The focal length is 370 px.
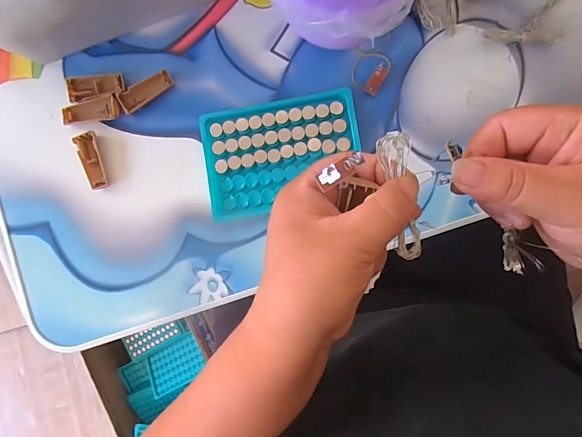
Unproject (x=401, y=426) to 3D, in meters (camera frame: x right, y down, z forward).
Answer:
(0.057, 0.107, 0.188)

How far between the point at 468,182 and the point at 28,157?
0.36 metres

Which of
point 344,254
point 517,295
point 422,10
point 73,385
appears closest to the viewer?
point 344,254

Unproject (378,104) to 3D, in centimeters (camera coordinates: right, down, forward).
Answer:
(7.5, -9.8, 31.4)

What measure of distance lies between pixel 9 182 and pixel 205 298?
210 millimetres

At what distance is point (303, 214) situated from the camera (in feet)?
0.62

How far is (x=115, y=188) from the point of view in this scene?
32.4 centimetres

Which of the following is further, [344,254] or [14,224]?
[14,224]

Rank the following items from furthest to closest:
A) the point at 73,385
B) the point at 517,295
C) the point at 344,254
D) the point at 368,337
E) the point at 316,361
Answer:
the point at 73,385 → the point at 517,295 → the point at 368,337 → the point at 316,361 → the point at 344,254

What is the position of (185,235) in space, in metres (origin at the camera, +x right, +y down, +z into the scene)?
(-0.092, 0.015, 0.318)

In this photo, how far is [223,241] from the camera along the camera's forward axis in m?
0.32

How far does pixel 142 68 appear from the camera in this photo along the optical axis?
33.1 centimetres

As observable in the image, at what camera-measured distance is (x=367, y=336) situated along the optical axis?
275mm

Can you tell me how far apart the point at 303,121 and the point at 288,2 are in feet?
0.29

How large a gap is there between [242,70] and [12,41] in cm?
19.2

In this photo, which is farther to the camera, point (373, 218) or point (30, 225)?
point (30, 225)

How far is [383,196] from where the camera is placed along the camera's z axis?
7.01 inches

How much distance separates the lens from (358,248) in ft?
0.57

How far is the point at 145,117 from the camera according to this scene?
13.04 inches

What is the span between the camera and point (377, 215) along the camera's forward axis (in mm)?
174

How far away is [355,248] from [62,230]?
0.28m

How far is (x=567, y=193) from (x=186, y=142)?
0.27 meters

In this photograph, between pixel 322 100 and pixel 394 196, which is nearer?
pixel 394 196
